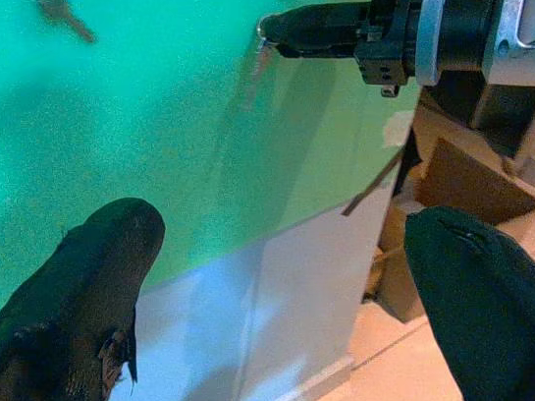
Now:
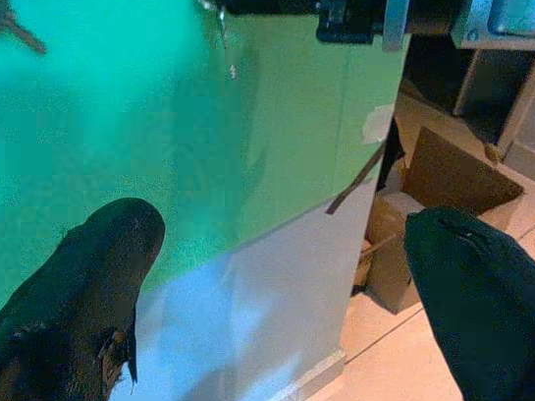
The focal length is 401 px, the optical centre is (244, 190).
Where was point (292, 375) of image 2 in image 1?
[298, 378]
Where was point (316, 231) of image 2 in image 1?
[330, 233]
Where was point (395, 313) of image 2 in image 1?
[404, 322]
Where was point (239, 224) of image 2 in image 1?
[255, 222]
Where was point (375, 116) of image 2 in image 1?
[394, 121]
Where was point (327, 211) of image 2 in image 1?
[341, 214]
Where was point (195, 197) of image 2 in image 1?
[215, 192]
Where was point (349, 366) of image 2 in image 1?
[357, 372]
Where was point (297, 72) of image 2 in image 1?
[320, 74]
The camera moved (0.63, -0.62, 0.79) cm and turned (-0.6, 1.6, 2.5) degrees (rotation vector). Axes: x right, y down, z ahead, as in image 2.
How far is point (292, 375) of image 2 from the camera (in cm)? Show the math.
Match in image 1: (298, 378)
Lens distortion: small
With the camera's turn undone = (298, 378) rotated by (0.6, -1.6, -2.5) degrees = (294, 370)
Shift in y = 370 - 375 = -5 px, too small to triangulate
Estimated depth: about 80.2 cm
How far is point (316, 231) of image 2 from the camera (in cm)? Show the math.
Match in image 1: (330, 233)
Lens distortion: small
With the camera's turn undone = (330, 233) rotated by (0.6, -1.6, -2.5) degrees = (320, 225)
Shift in y = 225 - 231 = -6 px, too small to triangulate
Estimated depth: about 50.0 cm
